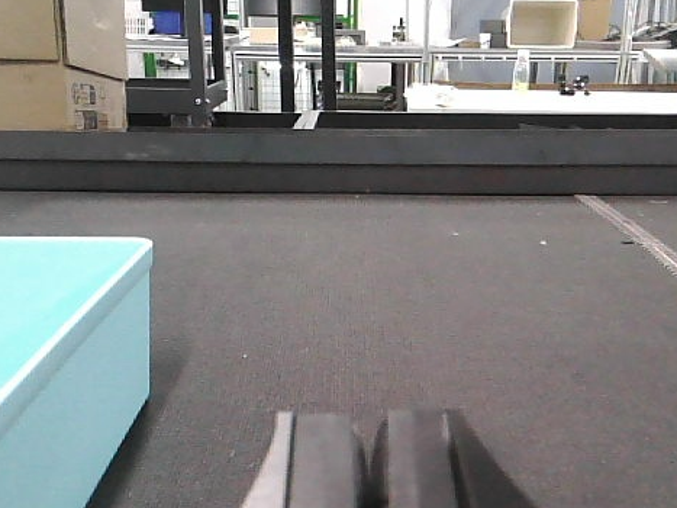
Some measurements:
1. The blue bin at 3,421 is how far from the camera in centimetres? Leave out the unit.
25.7
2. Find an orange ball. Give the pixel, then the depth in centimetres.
No orange ball in view
3. camera to the point at 500,346 distance pls
(in centimetres) Leave out the unit.
51.5
4. Estimate depth: the point at 316,463. (in centimetres) Leave out the unit.
9.5
